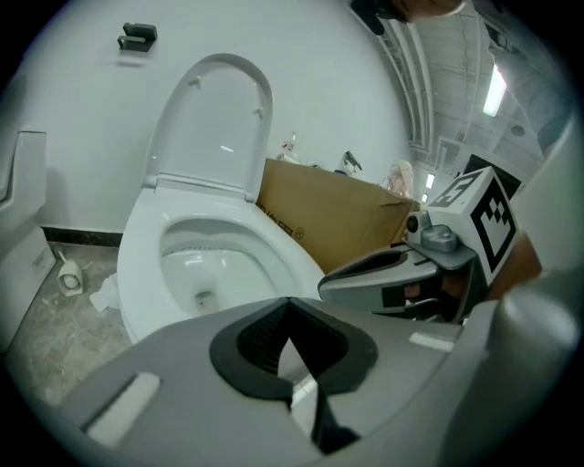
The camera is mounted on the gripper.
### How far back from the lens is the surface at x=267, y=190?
520mm

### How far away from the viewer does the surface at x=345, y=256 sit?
299mm

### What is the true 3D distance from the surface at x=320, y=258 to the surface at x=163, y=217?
380mm

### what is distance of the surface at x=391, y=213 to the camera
226mm

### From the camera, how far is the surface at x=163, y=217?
236mm

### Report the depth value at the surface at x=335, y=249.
317mm

